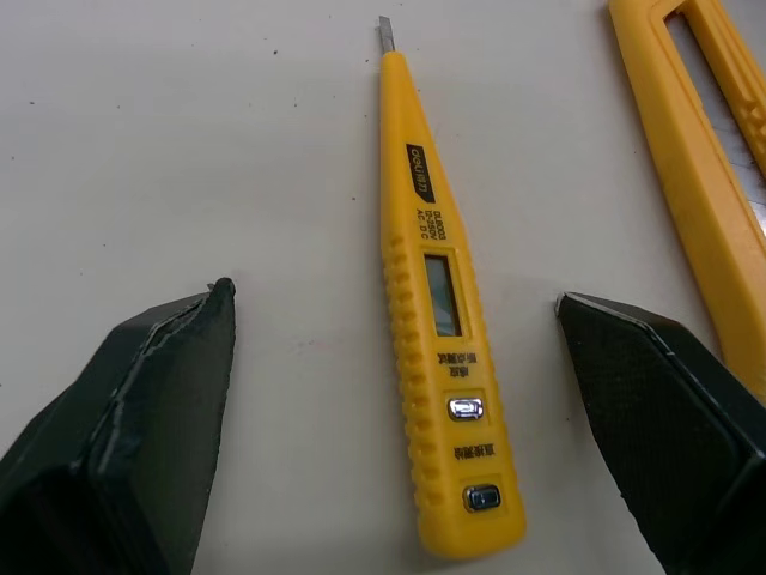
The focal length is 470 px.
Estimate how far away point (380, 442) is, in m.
0.087
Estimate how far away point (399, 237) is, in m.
0.095
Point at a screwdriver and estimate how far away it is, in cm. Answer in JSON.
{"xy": [463, 473], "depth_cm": 7.8}
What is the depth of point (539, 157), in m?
0.119
